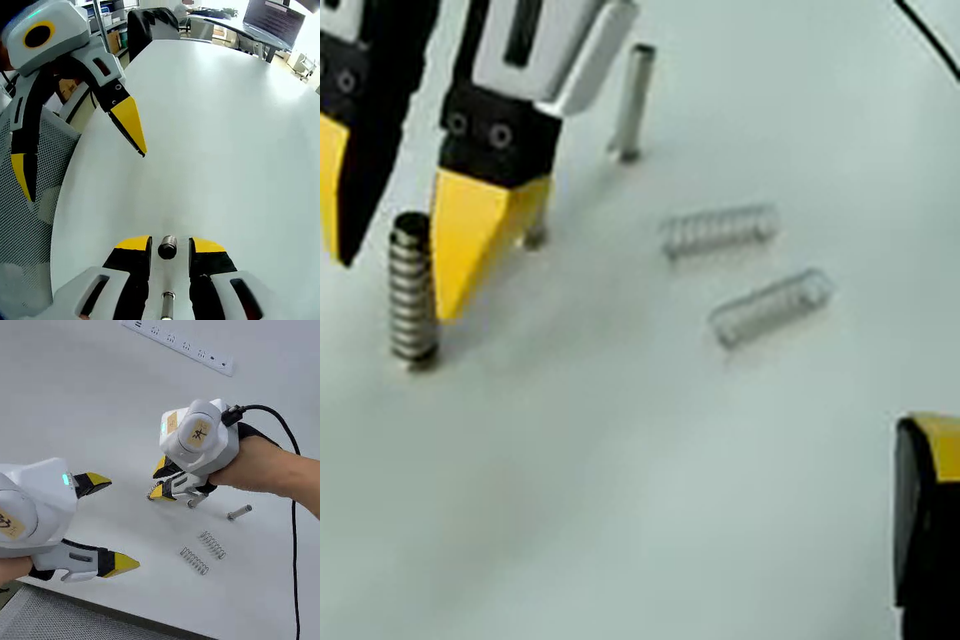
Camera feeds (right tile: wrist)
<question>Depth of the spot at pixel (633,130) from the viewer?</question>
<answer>About 32.5 centimeters.</answer>
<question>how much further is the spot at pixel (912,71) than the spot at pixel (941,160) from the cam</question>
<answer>9.9 centimeters, approximately.</answer>
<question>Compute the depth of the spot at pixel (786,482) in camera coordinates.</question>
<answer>22.4 centimeters, roughly.</answer>
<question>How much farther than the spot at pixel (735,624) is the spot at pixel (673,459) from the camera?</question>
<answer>3.7 centimeters farther.</answer>
